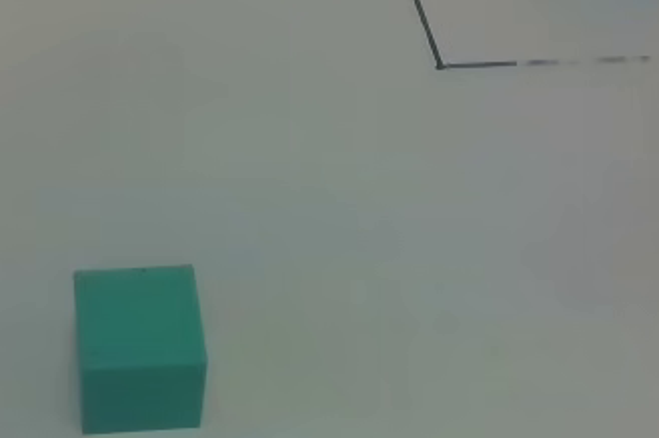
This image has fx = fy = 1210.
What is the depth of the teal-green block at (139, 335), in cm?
39.6
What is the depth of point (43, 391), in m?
0.410
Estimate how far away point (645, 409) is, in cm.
42.8
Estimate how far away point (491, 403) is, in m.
0.424
